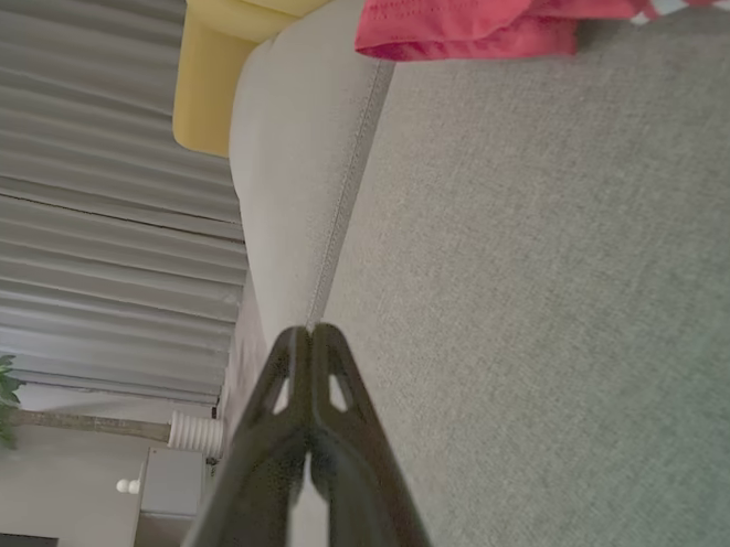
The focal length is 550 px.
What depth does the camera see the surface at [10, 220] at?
338.4 cm.
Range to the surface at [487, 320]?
20.3 cm.
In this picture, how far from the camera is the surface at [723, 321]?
12.9 cm.
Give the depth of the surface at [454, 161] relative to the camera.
25.3 cm.
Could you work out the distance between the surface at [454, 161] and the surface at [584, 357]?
12.0 cm.
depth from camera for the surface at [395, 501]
6.5 cm.
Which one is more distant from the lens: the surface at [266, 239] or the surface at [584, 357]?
The surface at [266, 239].
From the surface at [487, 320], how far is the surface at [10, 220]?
400.2 cm.
